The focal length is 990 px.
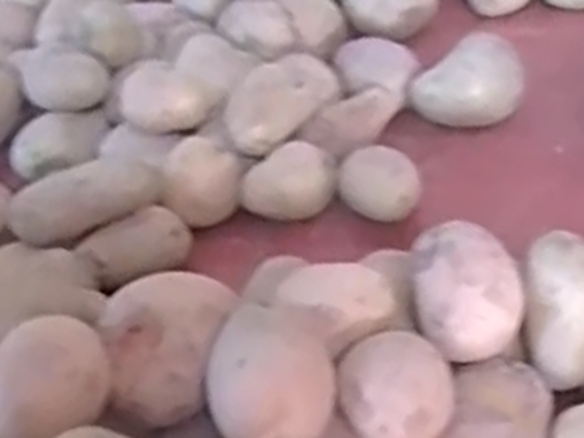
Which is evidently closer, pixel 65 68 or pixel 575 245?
pixel 575 245

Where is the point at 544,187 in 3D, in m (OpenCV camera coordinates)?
(0.168, -0.021, 0.650)

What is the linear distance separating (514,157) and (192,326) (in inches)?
12.50

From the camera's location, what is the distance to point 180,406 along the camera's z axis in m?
0.45

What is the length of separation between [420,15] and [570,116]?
0.18m

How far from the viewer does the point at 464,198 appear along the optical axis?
64.3 cm

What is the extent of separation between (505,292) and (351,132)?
0.24 meters

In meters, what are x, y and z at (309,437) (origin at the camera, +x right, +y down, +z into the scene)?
(0.008, 0.093, 0.422)

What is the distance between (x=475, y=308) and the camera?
460 mm

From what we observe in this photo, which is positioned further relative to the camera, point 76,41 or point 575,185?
point 76,41

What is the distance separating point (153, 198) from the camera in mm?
642

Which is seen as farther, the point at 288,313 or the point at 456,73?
the point at 456,73

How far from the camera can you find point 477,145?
2.299ft

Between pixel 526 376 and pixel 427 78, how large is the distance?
1.010 ft

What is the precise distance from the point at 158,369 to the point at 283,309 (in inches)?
2.44

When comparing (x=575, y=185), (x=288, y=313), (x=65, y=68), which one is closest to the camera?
(x=288, y=313)

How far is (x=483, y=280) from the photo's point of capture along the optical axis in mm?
461

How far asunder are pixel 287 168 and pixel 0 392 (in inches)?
10.97

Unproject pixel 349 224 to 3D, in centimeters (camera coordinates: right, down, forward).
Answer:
(3.9, 0.4, 65.6)

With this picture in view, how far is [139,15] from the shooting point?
845 mm

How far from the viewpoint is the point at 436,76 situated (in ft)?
2.32

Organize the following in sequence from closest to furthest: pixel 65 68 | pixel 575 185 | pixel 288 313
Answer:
pixel 288 313 → pixel 575 185 → pixel 65 68

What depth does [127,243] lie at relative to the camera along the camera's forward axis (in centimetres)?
61.5
